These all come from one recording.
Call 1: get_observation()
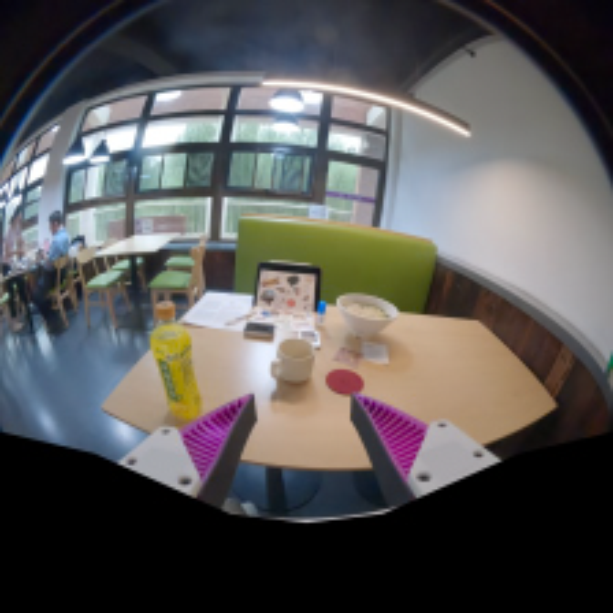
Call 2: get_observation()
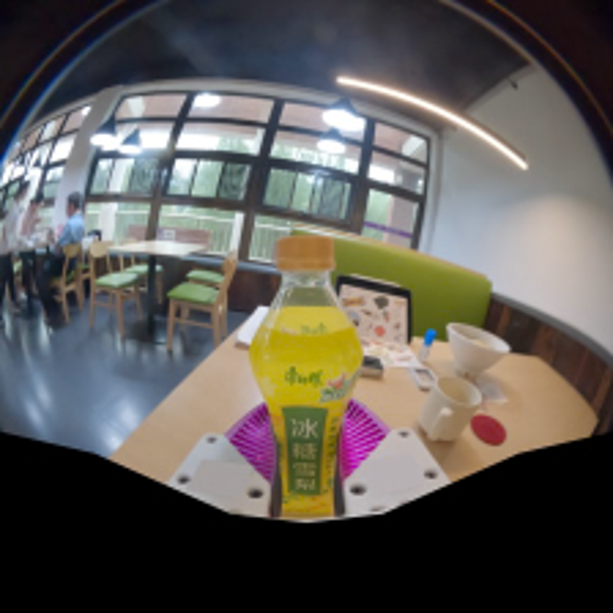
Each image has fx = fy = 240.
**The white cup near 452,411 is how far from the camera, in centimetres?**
24.4 cm.

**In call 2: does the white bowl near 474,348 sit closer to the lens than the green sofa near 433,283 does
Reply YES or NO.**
YES

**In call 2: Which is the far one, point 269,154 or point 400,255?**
It would be point 269,154.

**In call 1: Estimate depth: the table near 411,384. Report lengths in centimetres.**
54.8 cm.

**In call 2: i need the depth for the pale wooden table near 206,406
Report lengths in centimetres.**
Roughly 26.2 cm.

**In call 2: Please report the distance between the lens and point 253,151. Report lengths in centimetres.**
It's roughly 264.2 cm from the lens.

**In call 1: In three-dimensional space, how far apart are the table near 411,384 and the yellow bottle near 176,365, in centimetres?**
roughly 53.2 cm

